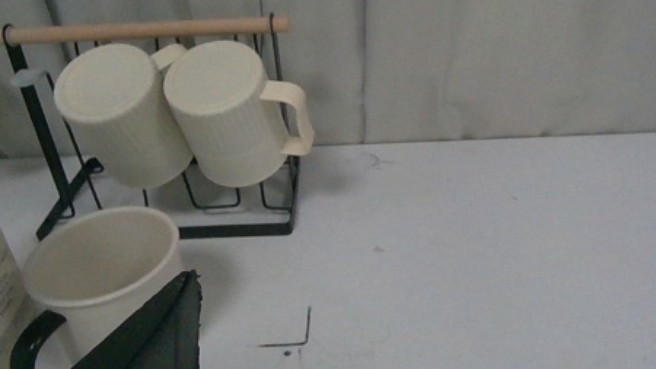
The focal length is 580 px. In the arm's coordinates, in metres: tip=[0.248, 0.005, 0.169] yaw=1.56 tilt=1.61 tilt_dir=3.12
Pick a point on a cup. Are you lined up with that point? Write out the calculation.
Cup: at (222, 94)
Spot straight below the gripper: below the picture
Error right in the picture ≈ -0.115 m
Error up in the picture ≈ 0.311 m
Picture right, in the arm's axes = (cos(yaw), sin(yaw)) = (cos(1.56), sin(1.56)) = (0.011, 1.000)
Picture up, in the arm's axes = (-sin(yaw), cos(yaw)) = (-1.000, 0.011)
Move = error right * picture right + error up * picture up = -0.115 * (0.011, 1.000) + 0.311 * (-1.000, 0.011) = (-0.312, -0.112) m
New position = tip + move = (0.248, 0.005) + (-0.312, -0.112) = (-0.064, -0.107) m
Distance to move = sqrt((-0.312)^2 + (-0.112)^2) = 0.331 m
Lined up (within 0.02 m)? 0.331 >= 0.02, so no
